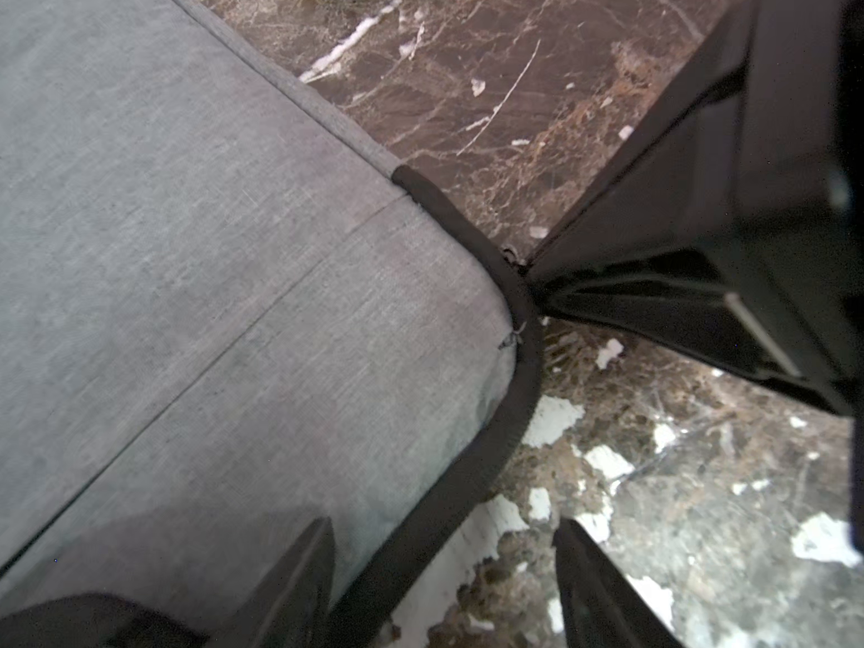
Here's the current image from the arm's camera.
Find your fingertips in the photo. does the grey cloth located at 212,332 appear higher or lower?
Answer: higher
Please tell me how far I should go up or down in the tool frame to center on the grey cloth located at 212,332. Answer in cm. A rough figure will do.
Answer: up by 4
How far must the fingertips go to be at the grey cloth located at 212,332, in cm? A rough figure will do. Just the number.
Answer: 8
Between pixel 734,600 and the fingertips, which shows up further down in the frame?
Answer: pixel 734,600
